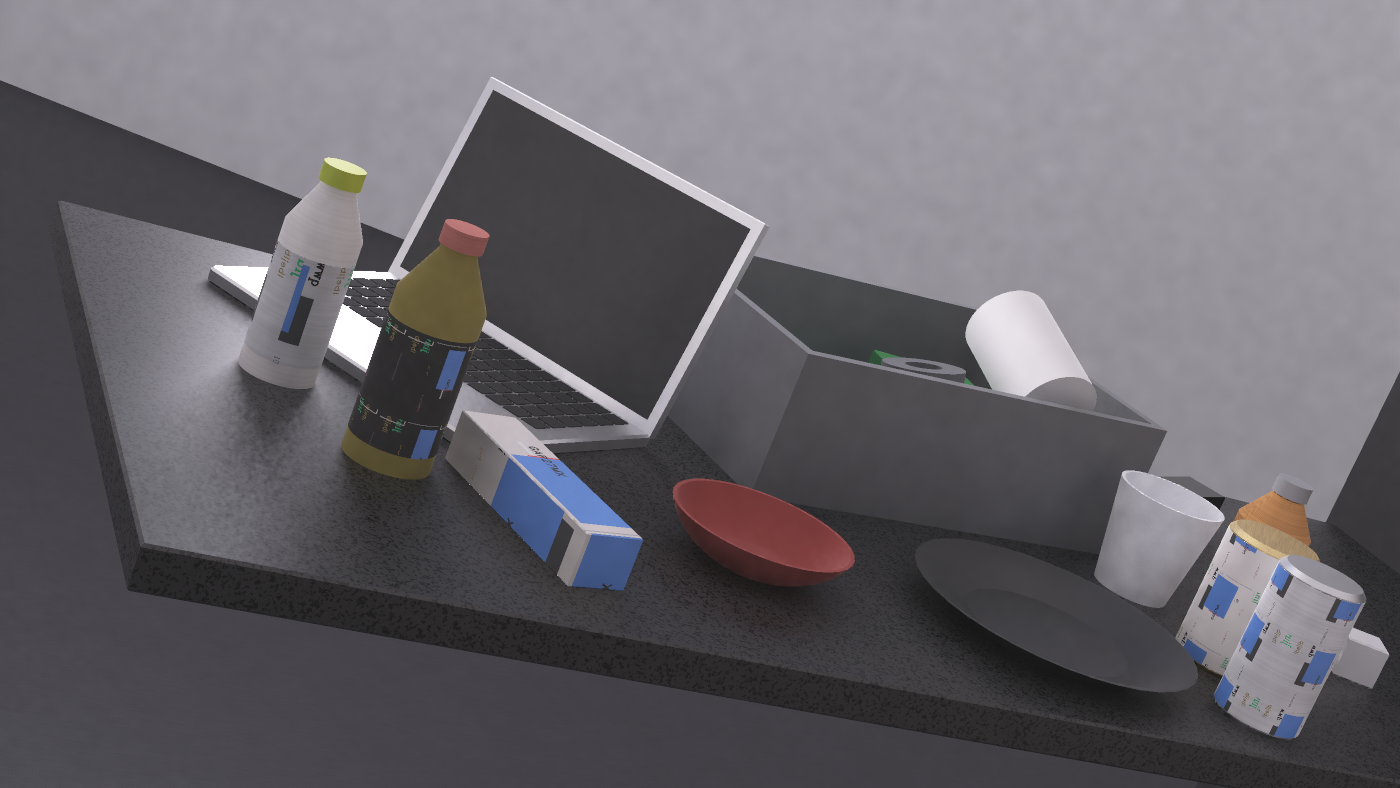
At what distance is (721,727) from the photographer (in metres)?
2.968

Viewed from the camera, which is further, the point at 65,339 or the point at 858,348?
the point at 65,339

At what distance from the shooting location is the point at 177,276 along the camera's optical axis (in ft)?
5.319

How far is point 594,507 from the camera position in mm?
1376

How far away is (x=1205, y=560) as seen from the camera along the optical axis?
1947mm

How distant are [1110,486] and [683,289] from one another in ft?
1.378

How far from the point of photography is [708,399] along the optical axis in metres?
1.706

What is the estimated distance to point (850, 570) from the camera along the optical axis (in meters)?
1.564

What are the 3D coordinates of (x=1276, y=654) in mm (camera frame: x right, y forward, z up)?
(411, 1541, -186)

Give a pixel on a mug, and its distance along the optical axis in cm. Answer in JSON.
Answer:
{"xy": [1027, 351], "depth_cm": 179.0}

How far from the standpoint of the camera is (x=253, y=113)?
184.40 inches

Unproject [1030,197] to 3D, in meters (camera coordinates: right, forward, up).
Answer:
(0.700, 4.574, 0.416)

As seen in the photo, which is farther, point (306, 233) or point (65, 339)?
point (65, 339)

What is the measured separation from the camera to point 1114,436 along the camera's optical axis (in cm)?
178.8

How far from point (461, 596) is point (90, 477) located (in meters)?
1.839

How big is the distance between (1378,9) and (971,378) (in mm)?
2758

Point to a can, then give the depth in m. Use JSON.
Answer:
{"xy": [1289, 647], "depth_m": 1.536}

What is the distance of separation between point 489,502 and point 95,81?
3565 mm

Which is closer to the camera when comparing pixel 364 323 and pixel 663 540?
pixel 663 540
